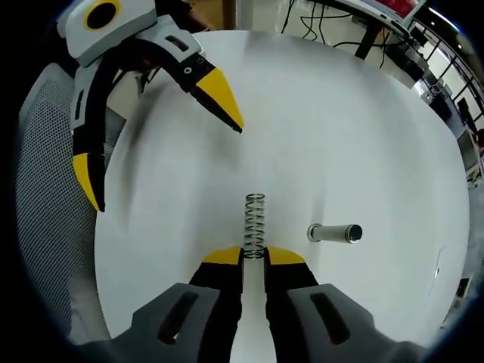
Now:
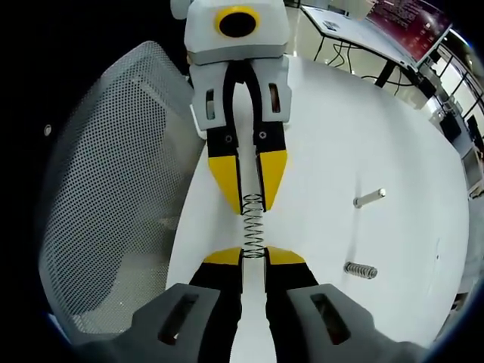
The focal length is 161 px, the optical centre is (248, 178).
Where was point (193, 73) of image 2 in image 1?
moved
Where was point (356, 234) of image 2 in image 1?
hidden
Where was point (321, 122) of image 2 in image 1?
[256, 101]
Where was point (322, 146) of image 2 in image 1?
[252, 139]
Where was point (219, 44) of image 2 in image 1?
moved
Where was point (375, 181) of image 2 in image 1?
[353, 189]
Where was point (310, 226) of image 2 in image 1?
hidden
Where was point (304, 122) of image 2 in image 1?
hidden
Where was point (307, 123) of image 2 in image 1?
hidden
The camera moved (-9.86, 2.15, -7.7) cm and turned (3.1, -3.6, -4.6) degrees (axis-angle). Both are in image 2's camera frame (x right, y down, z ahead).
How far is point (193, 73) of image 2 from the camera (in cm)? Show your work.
Same point in image 1: it moved, so can't triangulate
Depth ≈ 10.7 cm
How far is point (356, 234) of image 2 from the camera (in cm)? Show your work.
Same point in image 1: hidden, so can't triangulate
Depth ≈ 17.9 cm
